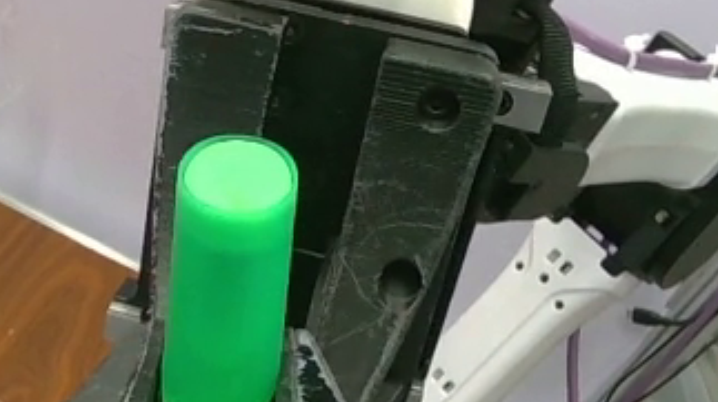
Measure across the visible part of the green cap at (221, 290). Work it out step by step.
True size ≈ 1.5 cm
Opposite edges: (170, 286), (285, 295)
Apparent size = √((285 − 170)² + (295 − 286)²) = 115 px
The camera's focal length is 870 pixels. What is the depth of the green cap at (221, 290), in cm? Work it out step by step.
Depth = focal length × true size ÷ apparent size = 870 × 1.5 ÷ 115 = 11.3 cm
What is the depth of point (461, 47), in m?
0.167
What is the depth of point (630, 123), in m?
0.377
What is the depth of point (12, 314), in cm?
74.2
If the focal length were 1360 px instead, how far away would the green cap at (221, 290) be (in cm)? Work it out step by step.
Depth = focal length × true size ÷ apparent size = 1360 × 1.5 ÷ 115 = 17.7 cm
